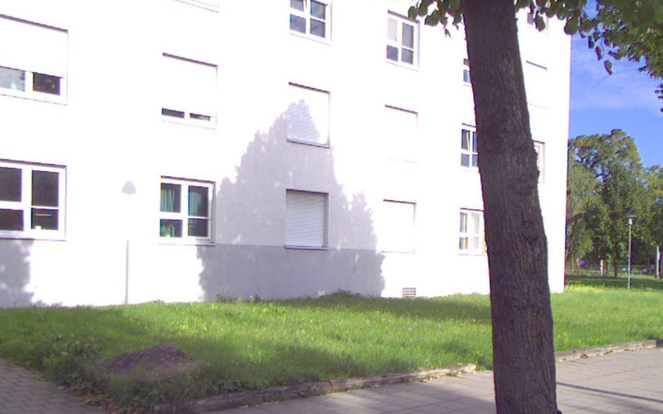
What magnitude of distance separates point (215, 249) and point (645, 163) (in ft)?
205

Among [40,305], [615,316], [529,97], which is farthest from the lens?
[615,316]

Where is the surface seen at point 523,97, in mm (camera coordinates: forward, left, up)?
(3644, -935, 509)

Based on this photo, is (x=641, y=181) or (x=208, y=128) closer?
(x=208, y=128)

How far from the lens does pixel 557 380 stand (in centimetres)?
840

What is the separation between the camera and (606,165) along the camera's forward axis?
75547 mm

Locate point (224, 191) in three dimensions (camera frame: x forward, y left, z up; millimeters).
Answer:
(17325, 2611, 339)

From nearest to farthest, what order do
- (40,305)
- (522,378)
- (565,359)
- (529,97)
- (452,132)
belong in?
(529,97), (522,378), (565,359), (40,305), (452,132)

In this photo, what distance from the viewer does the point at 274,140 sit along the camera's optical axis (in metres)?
18.5

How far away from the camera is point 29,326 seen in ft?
32.6

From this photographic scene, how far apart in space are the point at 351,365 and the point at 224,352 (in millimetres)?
1498

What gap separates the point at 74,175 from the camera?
1468 centimetres

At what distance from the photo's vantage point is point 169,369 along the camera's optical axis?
625cm

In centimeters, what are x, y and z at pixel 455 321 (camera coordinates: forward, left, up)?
(1361, -232, -209)

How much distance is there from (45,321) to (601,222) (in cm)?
5615

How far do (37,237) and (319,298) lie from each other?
281 inches

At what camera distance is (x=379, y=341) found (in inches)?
401

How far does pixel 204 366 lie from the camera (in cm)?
646

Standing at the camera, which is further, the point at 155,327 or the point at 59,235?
the point at 59,235

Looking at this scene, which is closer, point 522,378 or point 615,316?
point 522,378

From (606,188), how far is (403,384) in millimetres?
60259

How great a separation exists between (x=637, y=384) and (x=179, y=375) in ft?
17.7

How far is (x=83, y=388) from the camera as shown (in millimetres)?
6691
